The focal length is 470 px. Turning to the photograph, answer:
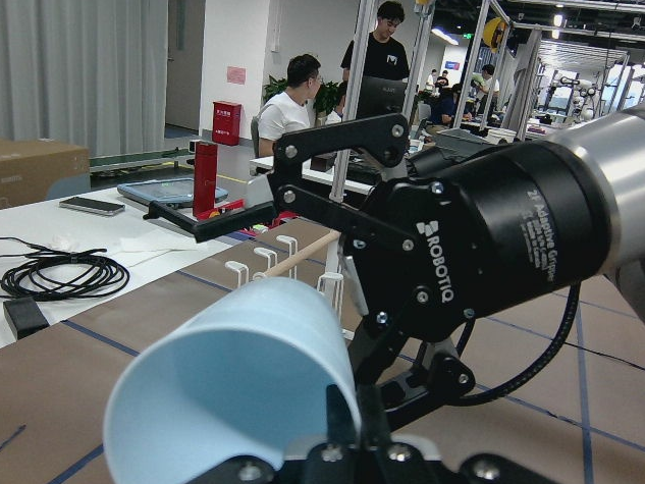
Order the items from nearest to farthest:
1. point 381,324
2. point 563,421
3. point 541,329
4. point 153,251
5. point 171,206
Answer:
1. point 381,324
2. point 563,421
3. point 541,329
4. point 153,251
5. point 171,206

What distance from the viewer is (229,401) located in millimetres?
194

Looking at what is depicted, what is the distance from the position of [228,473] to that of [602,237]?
0.627 feet

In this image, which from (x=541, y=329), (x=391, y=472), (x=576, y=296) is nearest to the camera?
(x=391, y=472)

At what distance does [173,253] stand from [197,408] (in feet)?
3.378

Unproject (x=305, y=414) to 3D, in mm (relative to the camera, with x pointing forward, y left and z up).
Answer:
(197, 7, -72)

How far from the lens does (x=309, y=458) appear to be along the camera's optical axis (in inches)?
4.43

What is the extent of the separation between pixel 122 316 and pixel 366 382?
600 millimetres

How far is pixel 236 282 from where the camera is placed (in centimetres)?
89.6

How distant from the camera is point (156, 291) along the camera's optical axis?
82.0cm

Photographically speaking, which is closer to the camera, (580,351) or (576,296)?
(576,296)

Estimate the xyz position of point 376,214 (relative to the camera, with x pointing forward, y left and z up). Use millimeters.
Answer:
(222, -25, 13)

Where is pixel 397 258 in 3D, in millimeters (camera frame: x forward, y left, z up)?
(222, -36, -8)

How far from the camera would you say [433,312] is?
228 mm

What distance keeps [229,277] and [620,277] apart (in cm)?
72.1

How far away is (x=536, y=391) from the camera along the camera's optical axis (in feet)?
2.314

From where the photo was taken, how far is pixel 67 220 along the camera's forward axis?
1260 mm

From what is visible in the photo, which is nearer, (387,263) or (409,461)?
(409,461)

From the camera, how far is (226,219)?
20.3 centimetres

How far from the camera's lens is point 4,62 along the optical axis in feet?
10.636

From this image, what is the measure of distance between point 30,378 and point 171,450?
52.2 cm

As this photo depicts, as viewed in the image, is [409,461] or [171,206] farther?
[171,206]

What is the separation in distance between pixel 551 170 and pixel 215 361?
17.2 cm
